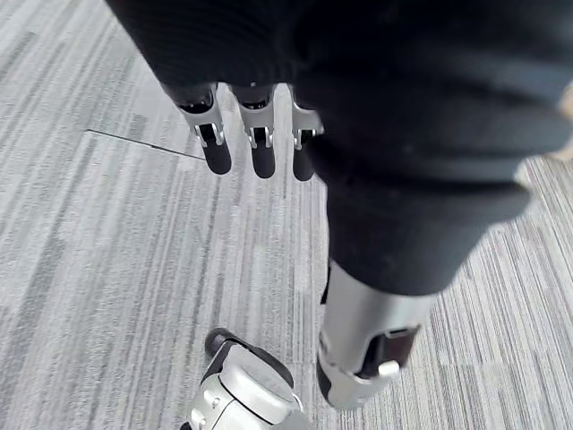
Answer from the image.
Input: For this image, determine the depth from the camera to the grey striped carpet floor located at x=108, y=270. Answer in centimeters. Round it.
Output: Close to 52 cm.
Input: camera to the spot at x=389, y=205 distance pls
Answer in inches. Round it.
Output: Its depth is about 2 in.
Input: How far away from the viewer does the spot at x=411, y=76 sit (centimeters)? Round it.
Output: I'd estimate 4 cm.
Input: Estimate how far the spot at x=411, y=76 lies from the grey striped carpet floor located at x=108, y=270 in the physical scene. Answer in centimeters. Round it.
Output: Roughly 62 cm in a straight line.
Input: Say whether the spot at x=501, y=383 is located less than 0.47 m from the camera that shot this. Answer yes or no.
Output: No.
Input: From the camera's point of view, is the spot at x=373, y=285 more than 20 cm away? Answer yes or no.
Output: No.
